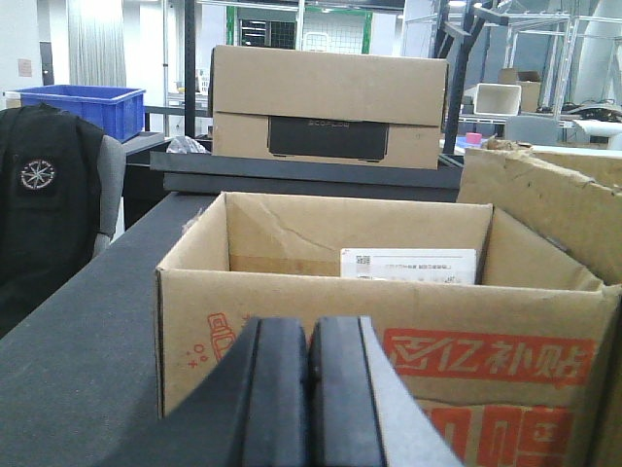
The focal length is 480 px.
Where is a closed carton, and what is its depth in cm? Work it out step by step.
Position in the image: (330, 82)
Edge pixels: (209, 99), (442, 115)
Span in the image = √((442 - 209)² + (115 - 99)²) = 234 px
Physical span ≈ 47.7 cm
Distance from the camera = focal length × physical span / span in the image = 480 × 47.7 / 234 = 97.8 cm
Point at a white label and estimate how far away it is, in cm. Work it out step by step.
Position in the image: (408, 266)
Edge pixels: (340, 263), (476, 267)
Span in the image = √((476 - 340)² + (267 - 263)²) = 136 px
Physical span ≈ 10.6 cm
Distance from the camera = focal length × physical span / span in the image = 480 × 10.6 / 136 = 37.4 cm
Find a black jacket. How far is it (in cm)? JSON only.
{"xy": [44, 195], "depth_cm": 110.9}
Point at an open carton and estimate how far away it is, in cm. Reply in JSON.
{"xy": [293, 293], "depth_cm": 22.8}
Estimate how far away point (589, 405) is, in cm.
23.7
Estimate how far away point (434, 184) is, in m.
0.99
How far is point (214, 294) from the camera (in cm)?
22.8
